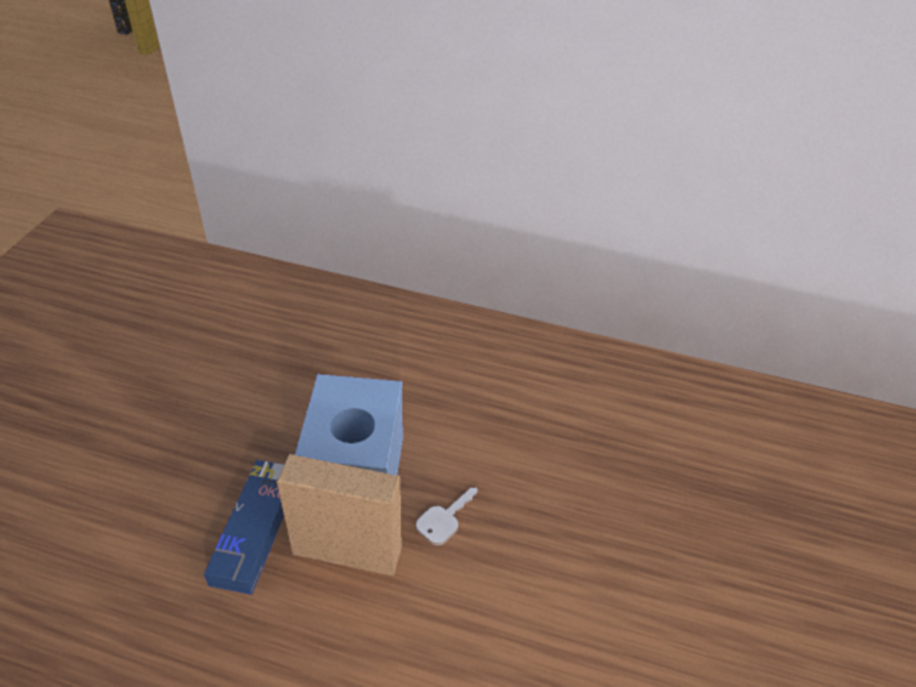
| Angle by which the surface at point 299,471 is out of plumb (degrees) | 90 |
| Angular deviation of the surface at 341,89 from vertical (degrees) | 0 |
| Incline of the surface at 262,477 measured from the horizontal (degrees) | 0 |
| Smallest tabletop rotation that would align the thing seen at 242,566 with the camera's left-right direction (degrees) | 79 |
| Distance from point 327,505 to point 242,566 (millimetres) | 80 |
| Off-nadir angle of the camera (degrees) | 45 |
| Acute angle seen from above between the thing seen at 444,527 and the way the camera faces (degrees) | 40 |
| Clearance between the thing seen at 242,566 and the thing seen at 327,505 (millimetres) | 16 |
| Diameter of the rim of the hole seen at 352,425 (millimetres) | 31 |
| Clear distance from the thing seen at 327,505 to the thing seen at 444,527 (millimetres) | 18 |
